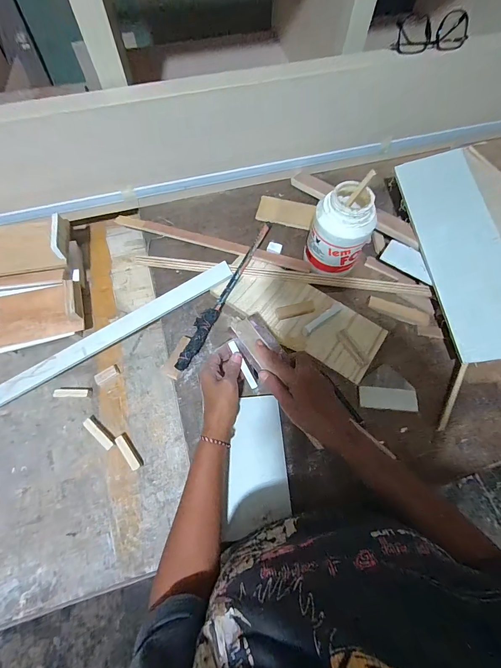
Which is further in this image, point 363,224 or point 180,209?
point 180,209

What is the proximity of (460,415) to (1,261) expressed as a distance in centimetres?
83.5

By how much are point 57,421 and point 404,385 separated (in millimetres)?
592

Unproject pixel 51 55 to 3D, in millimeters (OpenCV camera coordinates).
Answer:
(-961, -1341, 1451)

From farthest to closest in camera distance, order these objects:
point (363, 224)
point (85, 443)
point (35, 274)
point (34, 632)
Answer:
point (34, 632) > point (35, 274) > point (85, 443) > point (363, 224)

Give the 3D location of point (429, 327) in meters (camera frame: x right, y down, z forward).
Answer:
(0.318, -0.012, 0.534)

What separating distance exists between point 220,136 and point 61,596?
3.036 feet

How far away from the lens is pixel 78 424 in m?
0.522

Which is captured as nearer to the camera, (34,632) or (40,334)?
(40,334)

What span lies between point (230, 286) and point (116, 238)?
320 mm

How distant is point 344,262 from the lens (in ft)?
1.728

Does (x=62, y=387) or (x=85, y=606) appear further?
(x=85, y=606)

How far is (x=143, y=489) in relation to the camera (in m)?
0.483

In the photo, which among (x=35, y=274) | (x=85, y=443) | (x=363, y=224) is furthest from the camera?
(x=35, y=274)

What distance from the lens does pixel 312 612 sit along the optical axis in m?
0.224

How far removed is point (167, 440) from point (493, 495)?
4.606ft

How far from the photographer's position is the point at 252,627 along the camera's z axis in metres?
0.224

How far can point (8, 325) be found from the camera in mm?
540

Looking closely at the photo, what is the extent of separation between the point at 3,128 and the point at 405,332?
0.873m

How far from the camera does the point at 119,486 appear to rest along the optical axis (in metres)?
0.483

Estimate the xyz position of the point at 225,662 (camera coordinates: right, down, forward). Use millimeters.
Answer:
(-18, 239, 219)

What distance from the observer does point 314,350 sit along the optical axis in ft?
1.640

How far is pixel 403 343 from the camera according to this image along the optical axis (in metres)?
0.520
